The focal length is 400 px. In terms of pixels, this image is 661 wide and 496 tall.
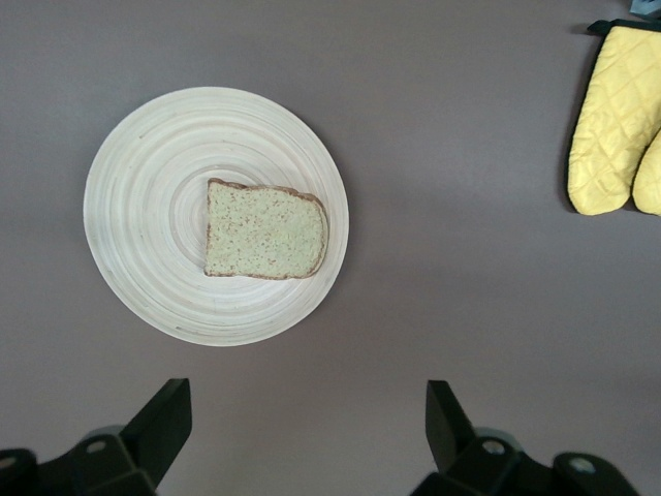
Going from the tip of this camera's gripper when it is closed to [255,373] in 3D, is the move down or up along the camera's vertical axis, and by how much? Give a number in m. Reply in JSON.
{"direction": "down", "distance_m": 0.106}

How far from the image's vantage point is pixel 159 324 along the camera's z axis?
0.50m

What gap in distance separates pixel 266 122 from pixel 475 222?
0.972ft

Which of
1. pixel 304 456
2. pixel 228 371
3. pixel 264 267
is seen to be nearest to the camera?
pixel 264 267

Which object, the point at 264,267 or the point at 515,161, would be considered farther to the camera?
the point at 515,161

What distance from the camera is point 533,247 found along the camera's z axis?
0.55m

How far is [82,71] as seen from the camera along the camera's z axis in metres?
0.45

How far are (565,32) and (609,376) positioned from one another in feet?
1.61

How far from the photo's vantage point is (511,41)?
0.48m

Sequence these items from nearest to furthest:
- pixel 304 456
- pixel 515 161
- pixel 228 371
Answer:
pixel 515 161
pixel 228 371
pixel 304 456

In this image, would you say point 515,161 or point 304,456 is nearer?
point 515,161

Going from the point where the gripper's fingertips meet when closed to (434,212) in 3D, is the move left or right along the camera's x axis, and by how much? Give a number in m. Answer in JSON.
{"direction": "right", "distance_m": 0.142}

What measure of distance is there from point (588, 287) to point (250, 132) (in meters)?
0.51

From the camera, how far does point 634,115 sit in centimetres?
49.9

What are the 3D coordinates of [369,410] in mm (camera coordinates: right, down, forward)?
(52, 231, 582)

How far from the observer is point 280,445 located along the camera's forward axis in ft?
1.91

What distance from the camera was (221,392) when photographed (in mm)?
557

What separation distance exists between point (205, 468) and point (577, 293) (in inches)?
23.44

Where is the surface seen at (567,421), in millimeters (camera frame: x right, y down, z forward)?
(362, 261, 615)

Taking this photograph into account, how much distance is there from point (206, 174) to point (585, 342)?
581 mm

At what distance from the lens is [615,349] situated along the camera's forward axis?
0.59m

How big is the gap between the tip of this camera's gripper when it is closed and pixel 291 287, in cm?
33.3

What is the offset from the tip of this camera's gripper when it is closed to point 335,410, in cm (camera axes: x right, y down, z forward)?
(1.2, 16.7, 41.3)

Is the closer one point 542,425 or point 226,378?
point 226,378

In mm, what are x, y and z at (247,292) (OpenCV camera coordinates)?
(-108, 51, 501)

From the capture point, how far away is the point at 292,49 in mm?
466

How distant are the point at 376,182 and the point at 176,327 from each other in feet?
1.02
